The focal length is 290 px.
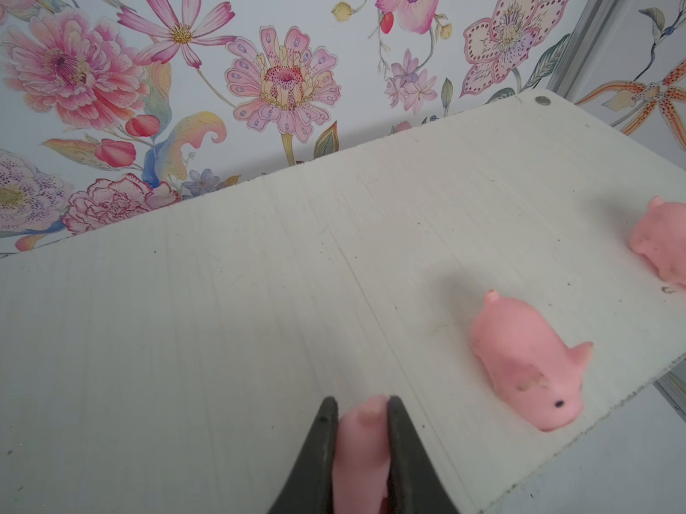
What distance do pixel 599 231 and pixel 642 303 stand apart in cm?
4.4

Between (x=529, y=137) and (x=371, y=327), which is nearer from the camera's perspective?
(x=371, y=327)

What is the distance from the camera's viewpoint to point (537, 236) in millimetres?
160

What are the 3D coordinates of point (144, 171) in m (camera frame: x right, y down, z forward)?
(-0.277, -0.113, 0.425)

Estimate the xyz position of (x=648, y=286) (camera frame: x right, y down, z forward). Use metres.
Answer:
(0.157, 0.014, 0.138)

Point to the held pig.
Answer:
(359, 449)

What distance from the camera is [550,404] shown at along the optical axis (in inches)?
3.80

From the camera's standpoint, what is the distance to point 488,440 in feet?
0.36

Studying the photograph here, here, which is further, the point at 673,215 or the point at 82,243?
the point at 82,243

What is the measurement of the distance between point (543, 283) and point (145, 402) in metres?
0.19

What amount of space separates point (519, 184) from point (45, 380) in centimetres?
26.9

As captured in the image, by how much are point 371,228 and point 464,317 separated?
0.07 meters

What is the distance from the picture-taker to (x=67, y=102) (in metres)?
0.34

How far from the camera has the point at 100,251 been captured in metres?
0.17

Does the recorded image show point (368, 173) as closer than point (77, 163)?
Yes

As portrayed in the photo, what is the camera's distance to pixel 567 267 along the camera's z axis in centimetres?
14.7

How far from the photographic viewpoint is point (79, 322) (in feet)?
0.50

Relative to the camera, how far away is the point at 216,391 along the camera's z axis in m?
0.13
